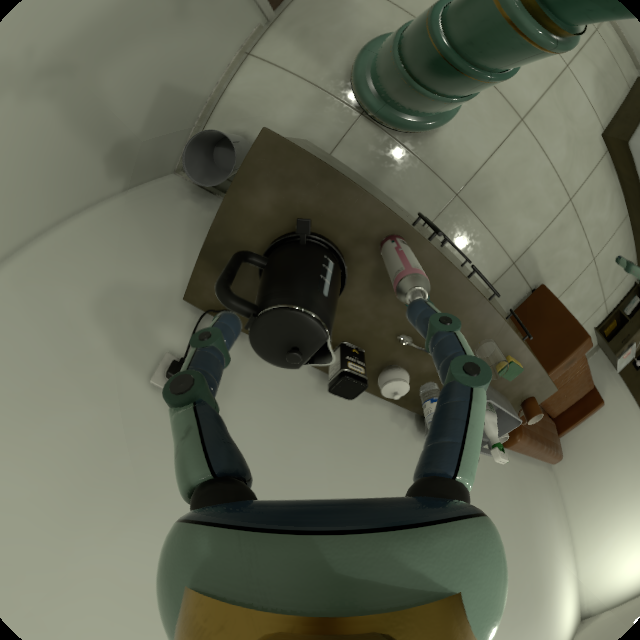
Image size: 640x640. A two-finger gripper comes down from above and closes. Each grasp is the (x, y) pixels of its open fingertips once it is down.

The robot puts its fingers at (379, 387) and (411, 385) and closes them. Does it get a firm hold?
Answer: Yes

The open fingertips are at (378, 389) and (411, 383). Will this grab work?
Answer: Yes

